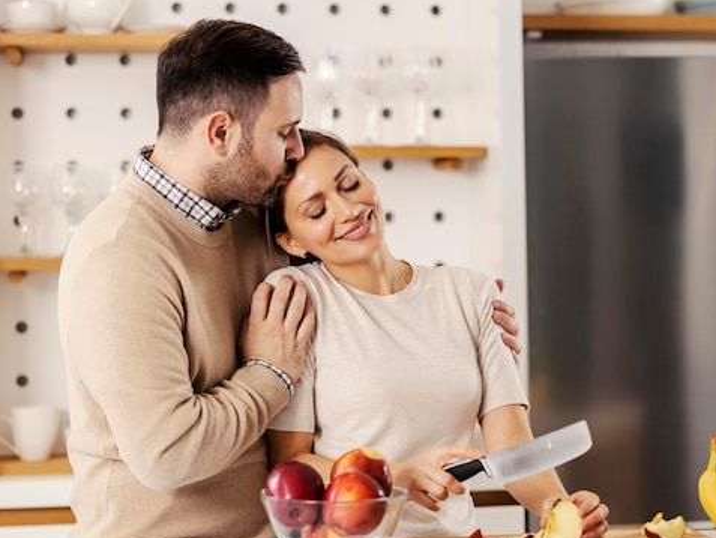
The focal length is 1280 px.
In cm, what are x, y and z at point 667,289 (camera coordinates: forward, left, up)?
(334, -81, -5)

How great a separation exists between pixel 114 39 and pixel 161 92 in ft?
4.55

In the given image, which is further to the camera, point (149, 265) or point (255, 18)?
point (255, 18)

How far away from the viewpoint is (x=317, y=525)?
5.16ft

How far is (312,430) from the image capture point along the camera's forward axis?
2.07 meters

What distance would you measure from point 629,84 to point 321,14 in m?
0.93

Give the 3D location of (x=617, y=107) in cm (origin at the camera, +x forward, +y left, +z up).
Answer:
(333, -68, 42)

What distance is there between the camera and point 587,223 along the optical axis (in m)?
3.32

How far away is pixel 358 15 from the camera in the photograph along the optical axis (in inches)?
147

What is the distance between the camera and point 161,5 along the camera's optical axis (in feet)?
12.1

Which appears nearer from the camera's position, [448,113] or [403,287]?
[403,287]

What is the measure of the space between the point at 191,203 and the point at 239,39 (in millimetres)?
276

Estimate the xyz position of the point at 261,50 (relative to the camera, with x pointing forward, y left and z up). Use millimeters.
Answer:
(2076, 154, 352)

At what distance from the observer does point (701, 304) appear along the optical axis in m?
3.35

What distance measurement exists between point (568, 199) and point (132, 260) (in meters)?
1.67

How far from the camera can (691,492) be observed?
334cm

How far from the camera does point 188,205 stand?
6.77ft

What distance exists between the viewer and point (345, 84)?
3555mm

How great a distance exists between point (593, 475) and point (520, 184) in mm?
784

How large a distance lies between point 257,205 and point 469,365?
44 cm

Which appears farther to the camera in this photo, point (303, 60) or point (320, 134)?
point (303, 60)
